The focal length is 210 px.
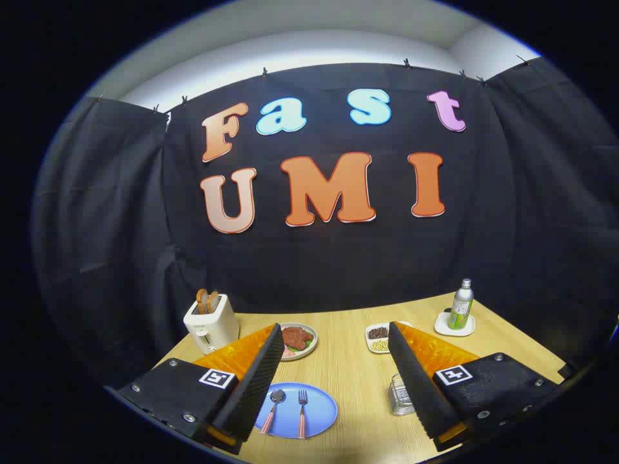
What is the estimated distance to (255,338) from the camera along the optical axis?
115 mm

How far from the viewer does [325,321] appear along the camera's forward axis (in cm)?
70.8

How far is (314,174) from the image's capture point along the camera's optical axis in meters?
0.821

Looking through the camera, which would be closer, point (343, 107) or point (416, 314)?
point (416, 314)

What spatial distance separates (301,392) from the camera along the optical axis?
13.54 inches

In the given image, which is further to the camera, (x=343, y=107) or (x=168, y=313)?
(x=168, y=313)

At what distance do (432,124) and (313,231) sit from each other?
2.554 feet

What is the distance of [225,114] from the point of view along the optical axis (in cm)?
83.8

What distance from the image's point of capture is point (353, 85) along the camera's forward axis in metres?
0.733

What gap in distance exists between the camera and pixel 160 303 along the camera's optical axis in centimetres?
81.3

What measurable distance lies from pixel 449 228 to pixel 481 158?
438 millimetres

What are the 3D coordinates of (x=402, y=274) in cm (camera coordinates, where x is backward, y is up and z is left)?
(-82.2, -20.6, -39.2)

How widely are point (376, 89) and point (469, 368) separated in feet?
3.573

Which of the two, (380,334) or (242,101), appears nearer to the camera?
(380,334)

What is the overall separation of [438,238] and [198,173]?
45.93 inches

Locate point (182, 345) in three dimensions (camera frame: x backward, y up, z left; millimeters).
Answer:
(-556, -455, 482)

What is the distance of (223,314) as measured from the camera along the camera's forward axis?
0.559 m
